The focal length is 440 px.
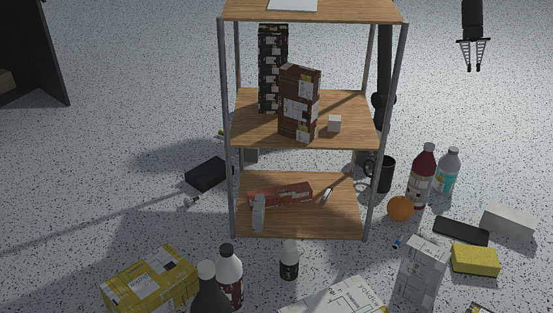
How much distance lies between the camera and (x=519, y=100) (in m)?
1.89

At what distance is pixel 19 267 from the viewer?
1118 millimetres

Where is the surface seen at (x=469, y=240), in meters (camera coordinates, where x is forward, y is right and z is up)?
(1.208, 0.529, -0.230)

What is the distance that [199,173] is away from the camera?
4.547ft

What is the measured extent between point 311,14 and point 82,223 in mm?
862

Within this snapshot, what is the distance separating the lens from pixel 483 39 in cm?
121.1

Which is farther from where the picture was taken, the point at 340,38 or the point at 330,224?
the point at 340,38

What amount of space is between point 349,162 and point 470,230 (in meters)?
0.44

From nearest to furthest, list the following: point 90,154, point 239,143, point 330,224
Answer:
point 239,143 → point 330,224 → point 90,154

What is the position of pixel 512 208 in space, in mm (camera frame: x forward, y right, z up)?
(1237, 664, -147)

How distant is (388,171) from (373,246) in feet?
0.81

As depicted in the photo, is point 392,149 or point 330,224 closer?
point 330,224

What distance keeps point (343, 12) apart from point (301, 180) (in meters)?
0.64

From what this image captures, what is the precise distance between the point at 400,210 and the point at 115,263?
77.6 cm

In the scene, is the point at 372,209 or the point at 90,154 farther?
the point at 90,154

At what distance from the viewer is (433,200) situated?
135.3 centimetres

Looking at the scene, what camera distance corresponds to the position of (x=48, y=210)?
50.73 inches

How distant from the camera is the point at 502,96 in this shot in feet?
6.30

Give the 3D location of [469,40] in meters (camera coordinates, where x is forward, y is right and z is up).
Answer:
(1.217, 0.534, 0.322)

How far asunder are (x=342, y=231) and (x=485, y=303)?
38.9cm

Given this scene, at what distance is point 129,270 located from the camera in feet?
3.33

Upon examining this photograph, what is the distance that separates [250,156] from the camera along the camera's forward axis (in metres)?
1.48

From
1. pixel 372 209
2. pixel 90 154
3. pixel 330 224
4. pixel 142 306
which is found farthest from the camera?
pixel 90 154
